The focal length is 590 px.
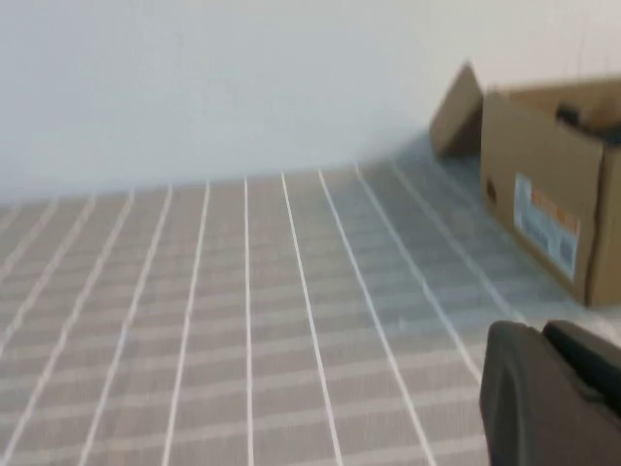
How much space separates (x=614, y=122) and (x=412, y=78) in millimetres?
245

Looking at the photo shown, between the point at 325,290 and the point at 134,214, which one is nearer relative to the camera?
the point at 325,290

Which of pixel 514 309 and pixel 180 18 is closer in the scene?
pixel 514 309

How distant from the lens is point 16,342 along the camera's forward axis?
18.45 inches

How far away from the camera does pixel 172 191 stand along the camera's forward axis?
2.456ft

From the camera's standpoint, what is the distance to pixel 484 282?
0.474m

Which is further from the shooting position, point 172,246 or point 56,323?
point 172,246

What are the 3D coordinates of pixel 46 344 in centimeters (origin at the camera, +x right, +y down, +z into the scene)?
(-20.3, 7.7, 46.3)

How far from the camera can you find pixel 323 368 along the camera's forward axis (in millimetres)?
398

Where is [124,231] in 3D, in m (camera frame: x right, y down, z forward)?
(-0.201, -0.016, 0.651)

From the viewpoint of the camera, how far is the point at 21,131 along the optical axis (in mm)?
723

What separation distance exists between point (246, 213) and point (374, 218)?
0.480 ft

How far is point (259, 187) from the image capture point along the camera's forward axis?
2.399ft

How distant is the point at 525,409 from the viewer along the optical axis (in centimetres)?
7.7

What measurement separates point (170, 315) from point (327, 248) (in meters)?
0.164

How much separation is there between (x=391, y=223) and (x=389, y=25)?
0.252m

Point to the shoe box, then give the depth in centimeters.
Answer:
(548, 194), 45.6 centimeters

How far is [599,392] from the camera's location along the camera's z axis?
83mm
